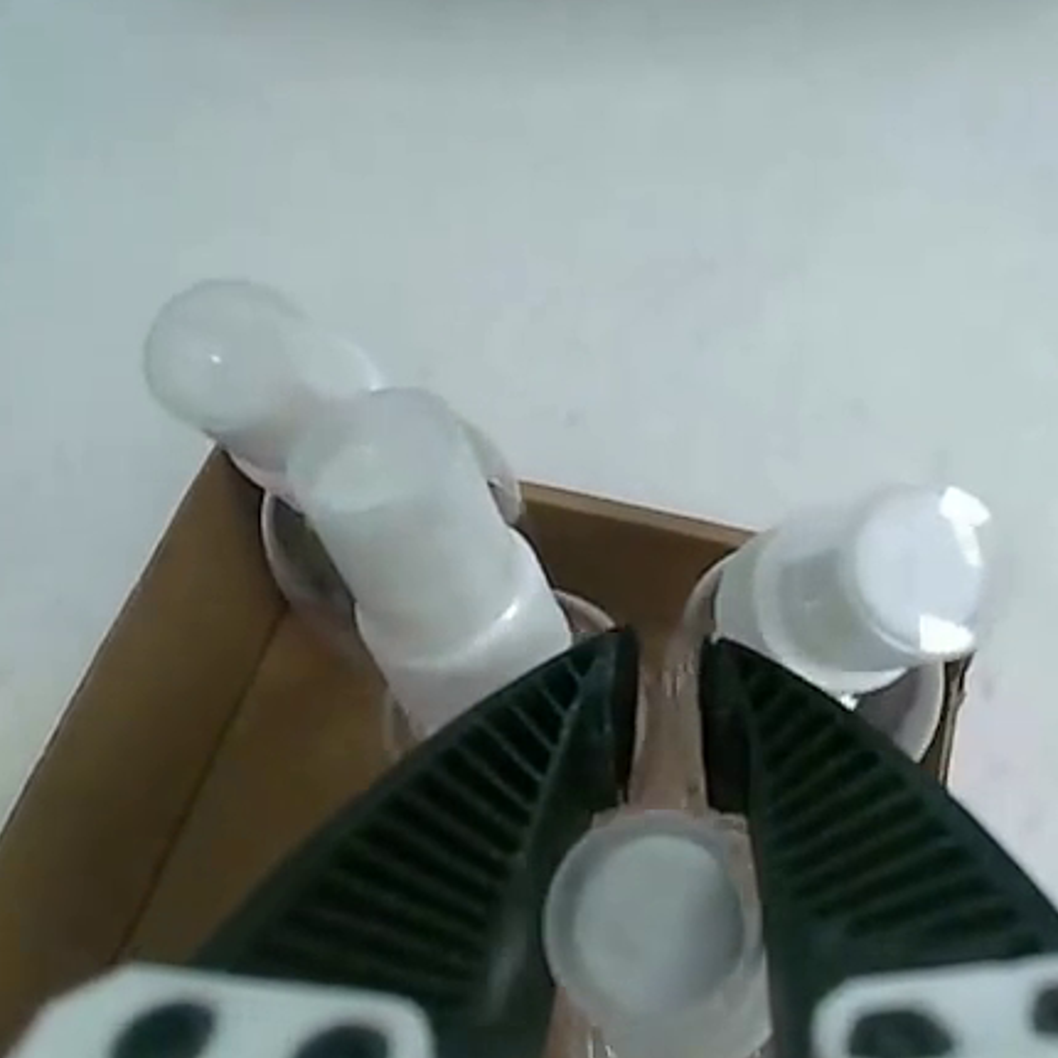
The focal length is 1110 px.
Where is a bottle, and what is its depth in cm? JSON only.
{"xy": [456, 606], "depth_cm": 12.2}
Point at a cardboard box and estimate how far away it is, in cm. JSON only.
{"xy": [217, 734], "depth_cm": 25.7}
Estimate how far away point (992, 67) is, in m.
0.34
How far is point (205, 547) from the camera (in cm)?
23.7
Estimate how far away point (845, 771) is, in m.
0.11
